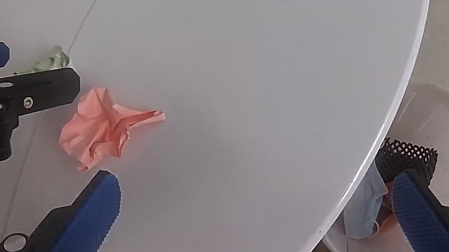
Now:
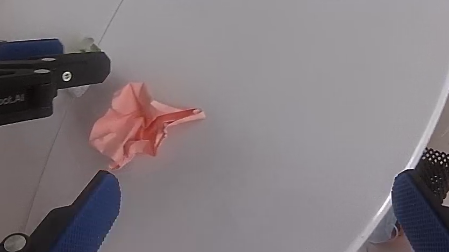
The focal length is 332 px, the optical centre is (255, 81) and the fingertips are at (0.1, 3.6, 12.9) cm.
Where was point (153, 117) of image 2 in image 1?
[116, 120]
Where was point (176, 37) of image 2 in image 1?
[139, 43]
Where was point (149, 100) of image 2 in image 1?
[111, 104]
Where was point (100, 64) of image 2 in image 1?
[68, 81]
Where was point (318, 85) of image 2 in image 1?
[276, 84]
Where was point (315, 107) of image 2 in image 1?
[274, 105]
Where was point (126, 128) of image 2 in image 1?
[92, 131]
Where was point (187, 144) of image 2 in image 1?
[150, 145]
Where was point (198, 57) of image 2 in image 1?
[160, 61]
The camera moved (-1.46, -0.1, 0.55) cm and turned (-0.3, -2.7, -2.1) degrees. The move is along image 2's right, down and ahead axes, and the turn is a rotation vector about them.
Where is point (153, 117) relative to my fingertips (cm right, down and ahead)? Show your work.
Same point in image 1: (116, 120)
Lens distortion: too large to triangulate
Depth by eye: about 16.7 cm
Right of the camera: about -5.3 cm
Down from the camera: about 1.9 cm
Offset = (right, down, depth) - fingertips = (-5.3, 1.9, 16.7) - (0.1, 3.6, 12.9) = (-5.4, -1.7, 3.8) cm
Would the fingertips close on that exact spot? no
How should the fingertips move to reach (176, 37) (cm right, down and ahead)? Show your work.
Same point in image 1: (139, 43)
Lens distortion: too large to triangulate
Depth by eye: about 20.7 cm
Right of the camera: about -5.1 cm
Down from the camera: about -2.8 cm
Offset = (right, down, depth) - fingertips = (-5.1, -2.8, 20.7) - (0.1, 3.6, 12.9) = (-5.2, -6.4, 7.8) cm
Would the fingertips close on that exact spot? no
